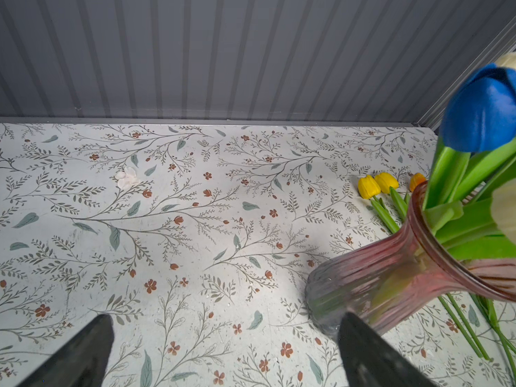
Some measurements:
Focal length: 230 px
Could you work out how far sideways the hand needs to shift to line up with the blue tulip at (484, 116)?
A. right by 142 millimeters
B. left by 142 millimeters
A. right by 142 millimeters

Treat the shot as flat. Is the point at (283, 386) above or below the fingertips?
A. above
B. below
B. below

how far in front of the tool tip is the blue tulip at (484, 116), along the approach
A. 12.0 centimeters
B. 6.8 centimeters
B. 6.8 centimeters

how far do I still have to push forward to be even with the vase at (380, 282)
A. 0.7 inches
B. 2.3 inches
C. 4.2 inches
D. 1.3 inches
C. 4.2 inches

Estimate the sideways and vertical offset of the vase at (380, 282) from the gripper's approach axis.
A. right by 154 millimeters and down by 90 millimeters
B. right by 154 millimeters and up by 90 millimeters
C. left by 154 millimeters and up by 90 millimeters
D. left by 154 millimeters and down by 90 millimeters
A. right by 154 millimeters and down by 90 millimeters

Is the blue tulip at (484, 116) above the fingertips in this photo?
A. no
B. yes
B. yes

